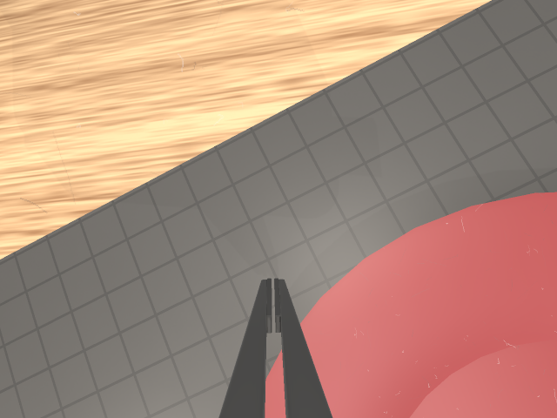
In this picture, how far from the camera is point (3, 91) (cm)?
It's about 17.7 cm away.

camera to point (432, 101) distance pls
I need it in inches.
Maybe 5.6 in.

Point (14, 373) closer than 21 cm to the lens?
yep

